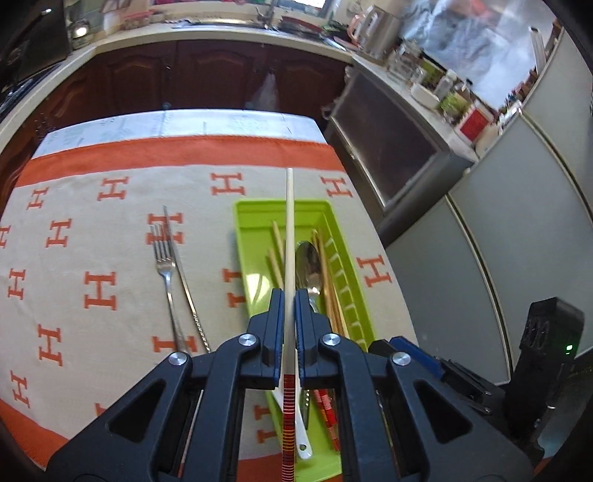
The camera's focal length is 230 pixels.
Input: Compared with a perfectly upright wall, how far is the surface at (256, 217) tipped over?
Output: 9 degrees
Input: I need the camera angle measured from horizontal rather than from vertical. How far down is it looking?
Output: 55 degrees
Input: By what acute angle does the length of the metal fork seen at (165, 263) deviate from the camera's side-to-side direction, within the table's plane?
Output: 65 degrees
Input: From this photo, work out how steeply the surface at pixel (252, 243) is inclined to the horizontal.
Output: 1 degree
